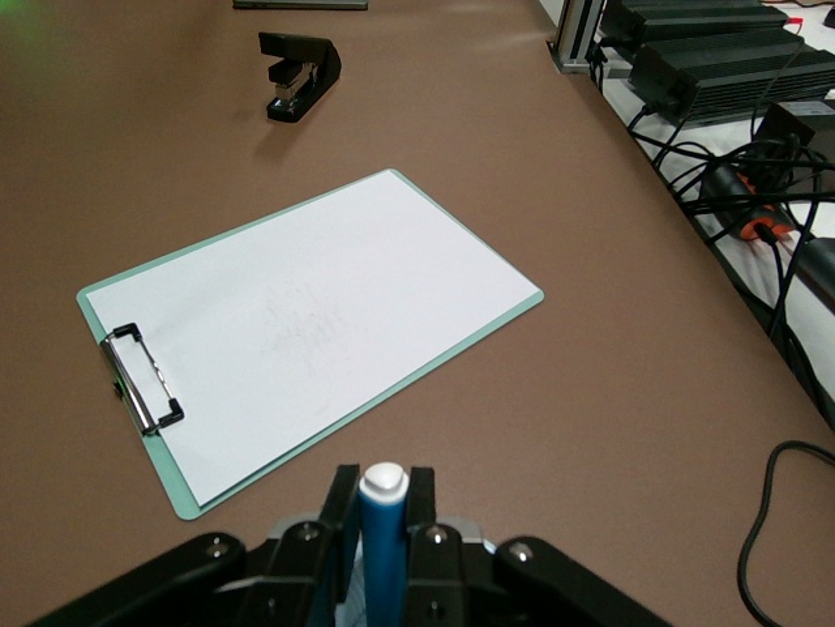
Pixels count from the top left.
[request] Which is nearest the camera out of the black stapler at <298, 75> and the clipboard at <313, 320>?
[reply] clipboard
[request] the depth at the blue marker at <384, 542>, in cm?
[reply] 14.2
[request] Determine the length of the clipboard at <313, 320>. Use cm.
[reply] 31.1
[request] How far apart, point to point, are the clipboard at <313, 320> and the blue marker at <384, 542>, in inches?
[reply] 10.4
